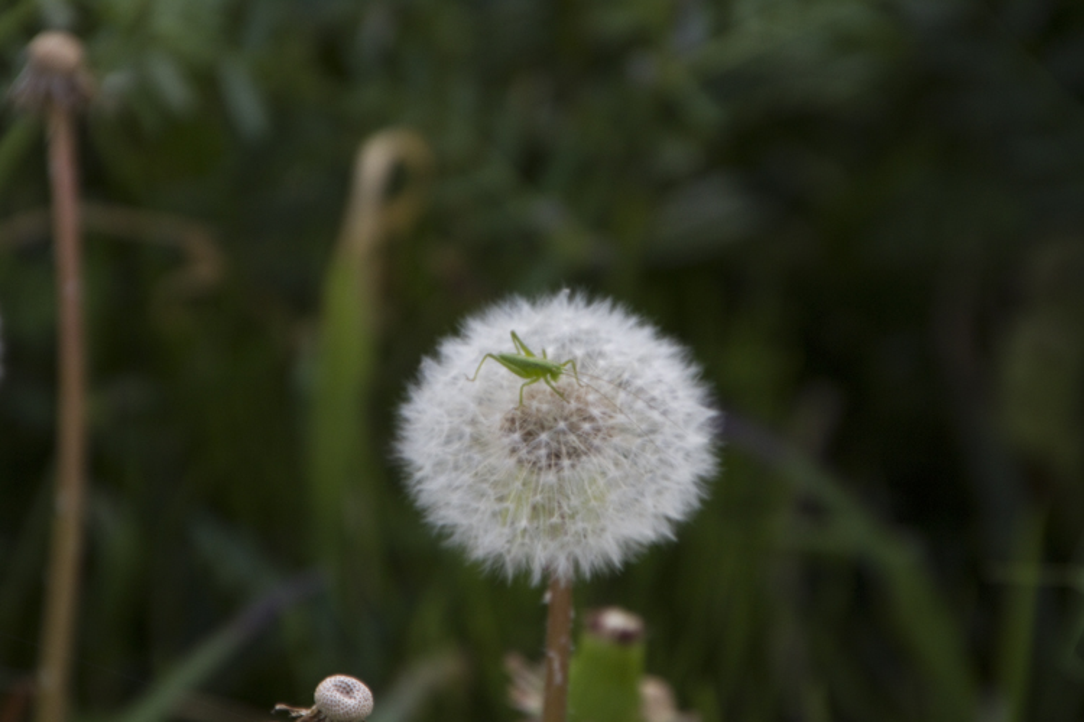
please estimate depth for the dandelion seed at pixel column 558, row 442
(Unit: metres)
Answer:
About 0.235 metres
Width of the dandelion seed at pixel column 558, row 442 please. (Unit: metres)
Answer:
About 0.045 metres
